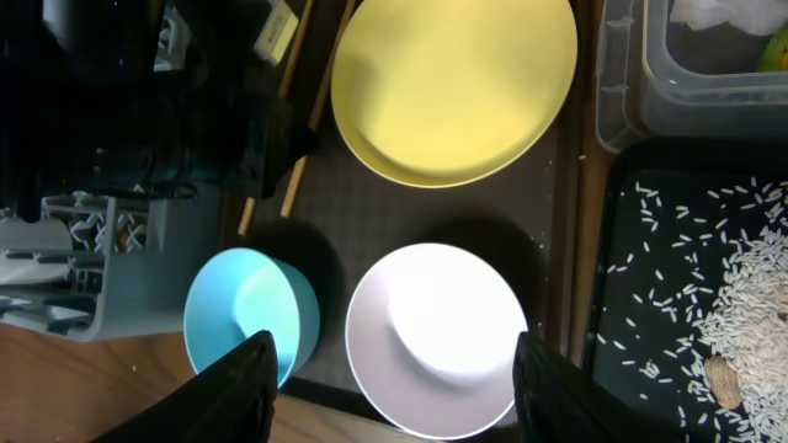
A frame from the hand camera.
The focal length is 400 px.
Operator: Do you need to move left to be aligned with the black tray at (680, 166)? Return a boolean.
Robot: false
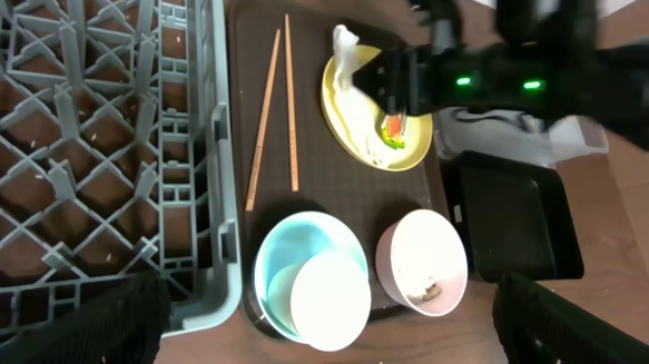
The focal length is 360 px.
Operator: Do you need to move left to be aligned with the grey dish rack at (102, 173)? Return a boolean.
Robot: true
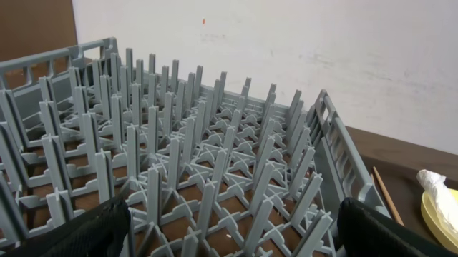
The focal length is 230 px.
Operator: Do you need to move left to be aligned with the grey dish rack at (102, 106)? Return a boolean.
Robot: true
